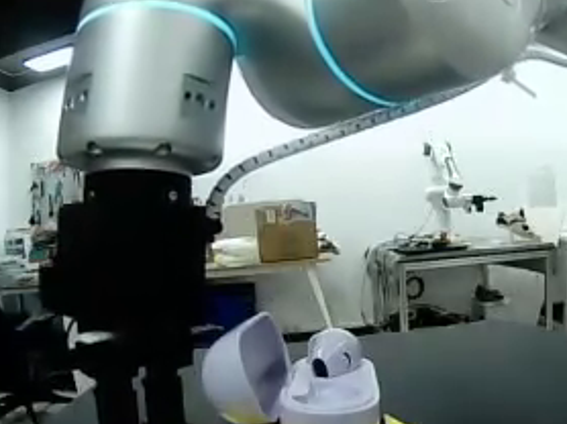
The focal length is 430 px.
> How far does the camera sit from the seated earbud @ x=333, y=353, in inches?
4.2
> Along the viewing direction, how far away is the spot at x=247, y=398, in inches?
4.0
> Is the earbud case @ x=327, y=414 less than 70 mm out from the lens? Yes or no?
No
